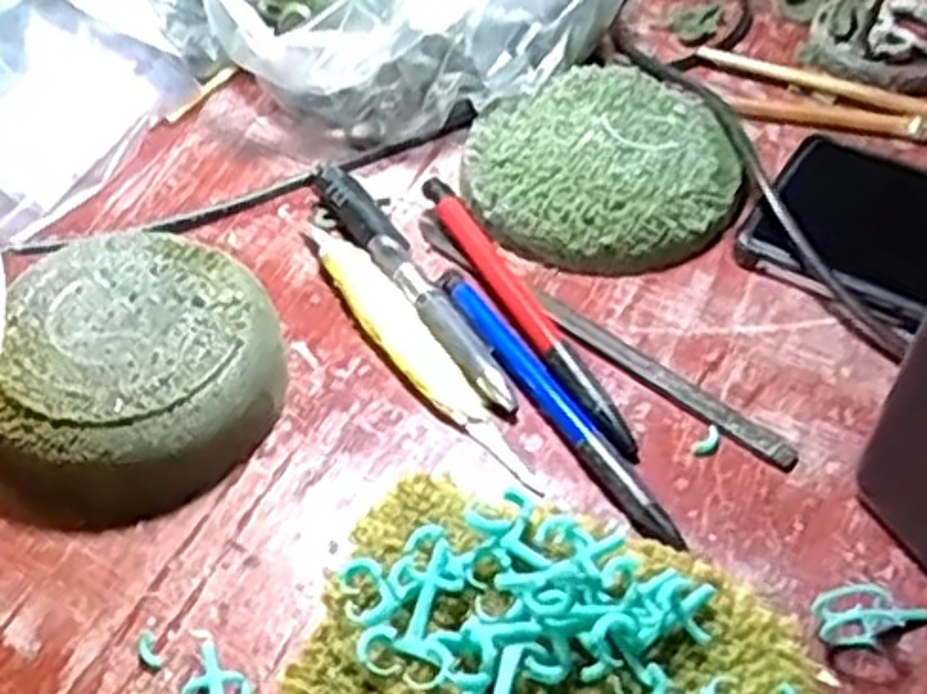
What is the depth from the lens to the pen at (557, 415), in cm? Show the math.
Opposite edges: (443, 274), (677, 549)
Actual size across the view ≈ 12.3 cm
Apparent size = sqrt((677 - 443)^2 + (549 - 274)^2) = 361 px
Focal length ≈ 1110 px
Distance = focal length * actual size / apparent size = 1110 * 12.3 / 361 = 37.8 cm
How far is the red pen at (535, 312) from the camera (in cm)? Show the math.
Opposite edges: (426, 180), (637, 459)
Actual size across the view ≈ 12.7 cm
Apparent size = sqrt((637 - 426)^2 + (459 - 180)^2) = 350 px
Distance = focal length * actual size / apparent size = 1110 * 12.7 / 350 = 40.3 cm
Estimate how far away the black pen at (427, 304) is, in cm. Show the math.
Opposite edges: (317, 166), (518, 406)
Actual size across the view ≈ 11.8 cm
Apparent size = sqrt((518 - 317)^2 + (406 - 166)^2) = 313 px
Distance = focal length * actual size / apparent size = 1110 * 11.8 / 313 = 41.8 cm
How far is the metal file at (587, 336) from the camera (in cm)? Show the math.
Opposite edges: (419, 222), (797, 465)
Actual size across the view ≈ 16.2 cm
Apparent size = sqrt((797 - 419)^2 + (465 - 222)^2) = 449 px
Distance = focal length * actual size / apparent size = 1110 * 16.2 / 449 = 40.0 cm
